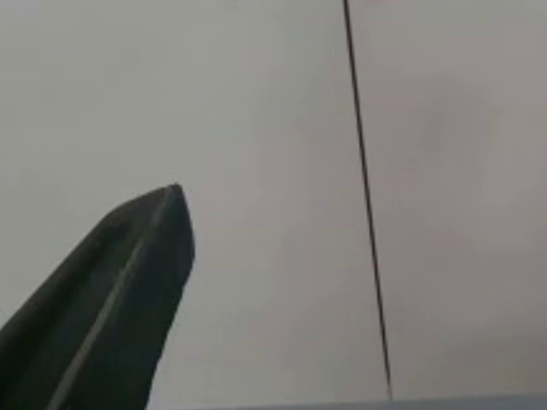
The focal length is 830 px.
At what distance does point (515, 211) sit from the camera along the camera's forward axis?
1.814 ft

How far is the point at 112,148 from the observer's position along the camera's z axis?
1.800 ft

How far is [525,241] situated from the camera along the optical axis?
0.57 metres

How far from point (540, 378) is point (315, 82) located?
0.34 m

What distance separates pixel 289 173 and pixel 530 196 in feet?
0.53

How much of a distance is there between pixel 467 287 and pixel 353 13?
239mm

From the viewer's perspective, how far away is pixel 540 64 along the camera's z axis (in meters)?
0.48

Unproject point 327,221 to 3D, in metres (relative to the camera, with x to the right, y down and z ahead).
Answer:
(0.038, 0.011, 0.571)

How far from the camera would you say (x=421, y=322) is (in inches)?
24.92

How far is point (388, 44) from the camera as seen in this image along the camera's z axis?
478 mm

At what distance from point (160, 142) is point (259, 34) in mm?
103

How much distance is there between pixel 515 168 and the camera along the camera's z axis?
0.53m

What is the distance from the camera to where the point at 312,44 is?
482mm

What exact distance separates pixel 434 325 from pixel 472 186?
143 millimetres

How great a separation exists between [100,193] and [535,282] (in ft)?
1.03

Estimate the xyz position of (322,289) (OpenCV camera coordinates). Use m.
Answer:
(0.038, 0.062, 0.616)

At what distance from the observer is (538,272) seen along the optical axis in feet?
1.94

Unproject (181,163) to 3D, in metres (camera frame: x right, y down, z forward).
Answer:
(-0.056, -0.027, 0.550)
